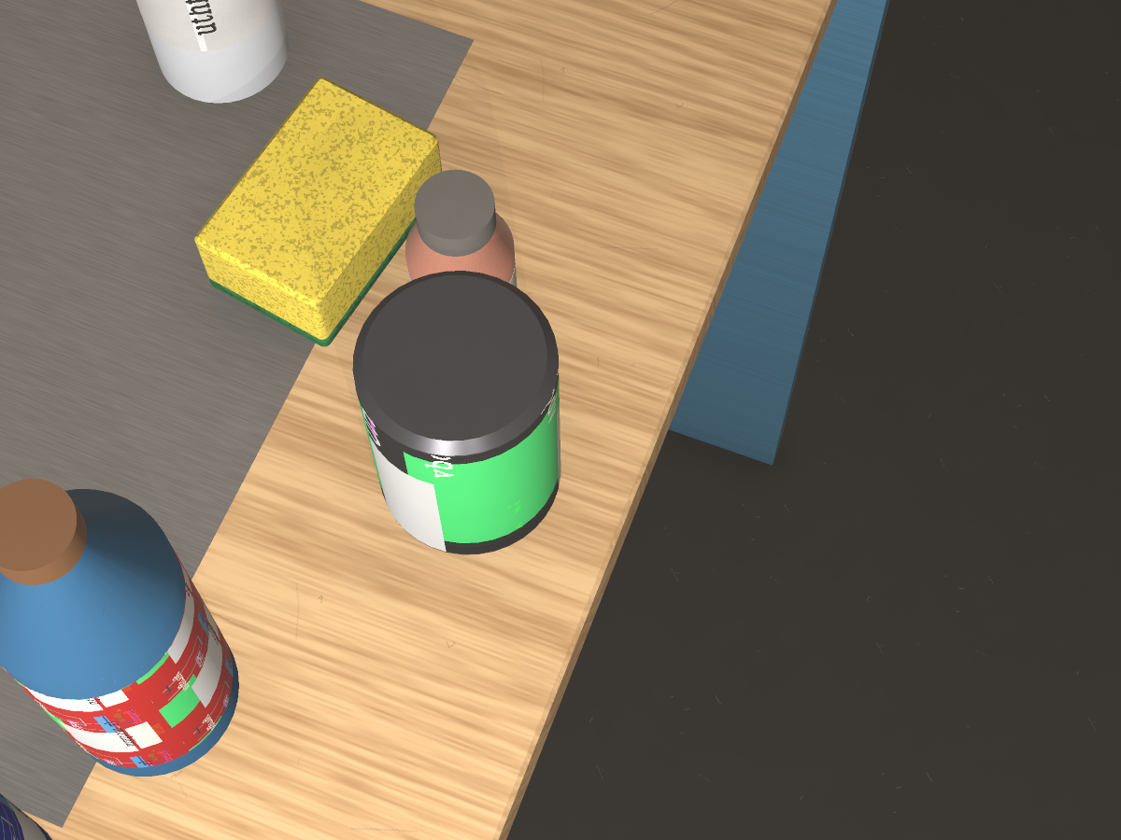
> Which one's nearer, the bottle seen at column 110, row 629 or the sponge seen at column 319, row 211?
bottle
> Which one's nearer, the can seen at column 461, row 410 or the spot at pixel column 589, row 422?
can seen at column 461, row 410
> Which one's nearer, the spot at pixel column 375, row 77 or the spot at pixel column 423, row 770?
spot at pixel column 423, row 770
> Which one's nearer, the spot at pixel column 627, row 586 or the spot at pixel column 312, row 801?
spot at pixel column 312, row 801
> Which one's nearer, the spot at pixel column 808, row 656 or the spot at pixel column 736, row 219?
spot at pixel column 736, row 219
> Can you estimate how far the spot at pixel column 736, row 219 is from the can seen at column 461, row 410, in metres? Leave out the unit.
0.210
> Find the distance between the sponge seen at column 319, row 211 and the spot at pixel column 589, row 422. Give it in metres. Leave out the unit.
0.142
